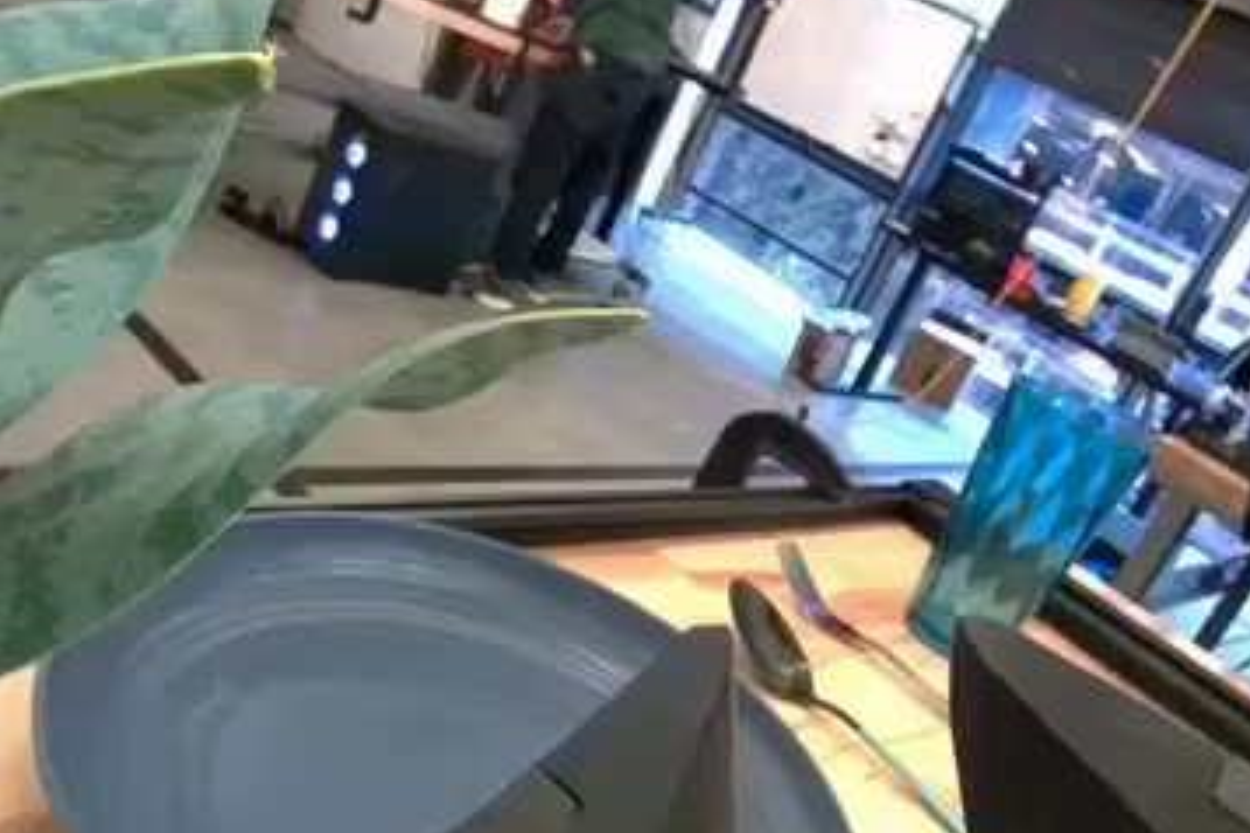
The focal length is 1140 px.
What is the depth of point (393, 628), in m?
0.435
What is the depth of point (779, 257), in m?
5.105
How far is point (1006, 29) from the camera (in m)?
4.744
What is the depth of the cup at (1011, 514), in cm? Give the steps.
Actual size ~ 7.6 cm
Edges: (962, 490), (1081, 549)
Size in pixels = sqrt((1081 - 962)**2 + (549 - 490)**2) = 133 px
Depth = focal length * actual size / size in pixels = 1140 * 7.6 / 133 = 65.1 cm
